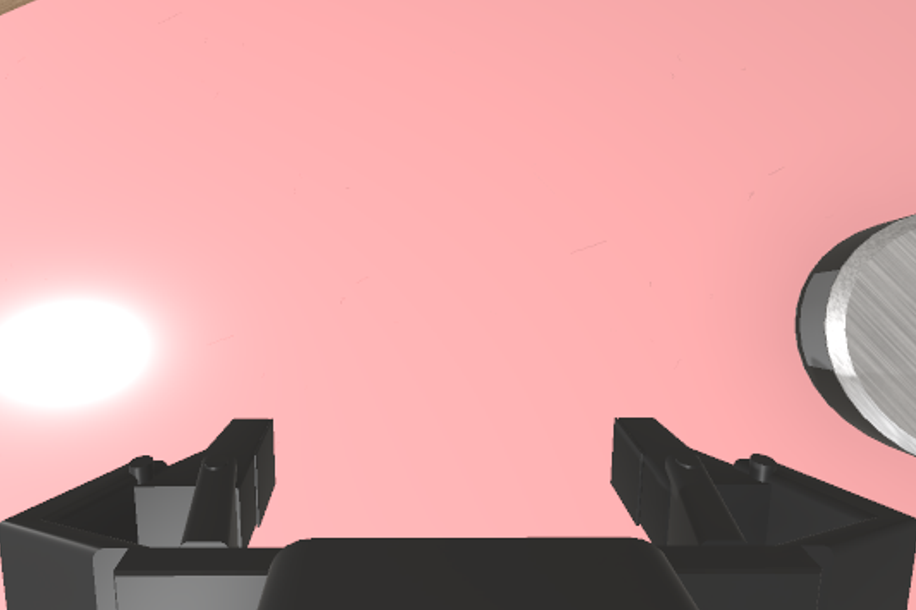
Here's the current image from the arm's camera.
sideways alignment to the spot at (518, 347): right by 40mm
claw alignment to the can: right by 147mm, up by 13mm
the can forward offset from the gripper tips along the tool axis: 47mm
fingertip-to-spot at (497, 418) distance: 114mm
